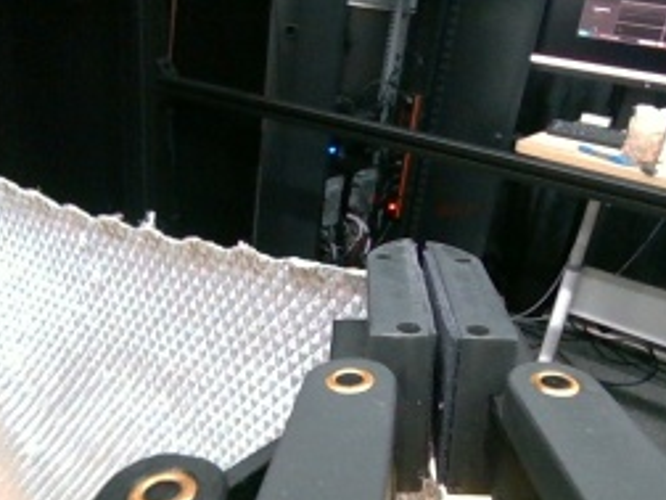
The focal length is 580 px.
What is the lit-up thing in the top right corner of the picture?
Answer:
A computer screen
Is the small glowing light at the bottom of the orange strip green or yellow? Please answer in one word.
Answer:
Red
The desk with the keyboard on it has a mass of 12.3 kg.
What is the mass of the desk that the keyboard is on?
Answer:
The desk has a mass of 12.3 kg.
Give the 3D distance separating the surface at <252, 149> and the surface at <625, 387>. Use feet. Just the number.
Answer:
4.3
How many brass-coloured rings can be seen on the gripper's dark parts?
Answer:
Three
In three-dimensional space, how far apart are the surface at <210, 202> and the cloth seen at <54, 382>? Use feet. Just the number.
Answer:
4.9
